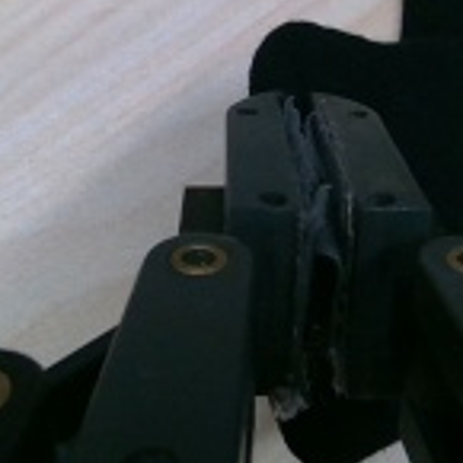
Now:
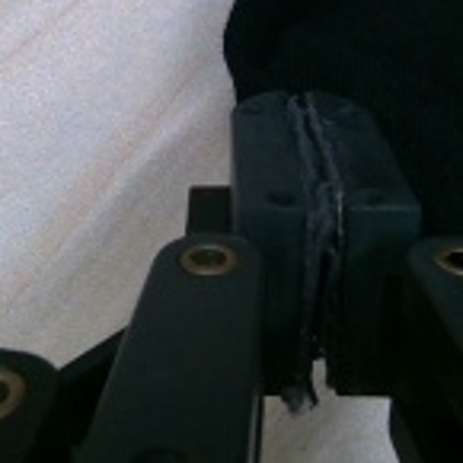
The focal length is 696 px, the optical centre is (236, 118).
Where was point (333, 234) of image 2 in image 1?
on the gripper
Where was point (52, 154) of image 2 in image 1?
hidden
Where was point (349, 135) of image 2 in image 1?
on the gripper
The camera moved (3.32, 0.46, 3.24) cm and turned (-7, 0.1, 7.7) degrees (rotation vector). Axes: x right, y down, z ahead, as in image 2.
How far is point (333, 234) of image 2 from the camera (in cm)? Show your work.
Same point in image 1: it moves with the camera, so can't triangulate
Depth by eye ≈ 7.8 cm
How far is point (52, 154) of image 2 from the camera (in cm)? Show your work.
Same point in image 1: hidden, so can't triangulate
Depth by eye ≈ 11.4 cm
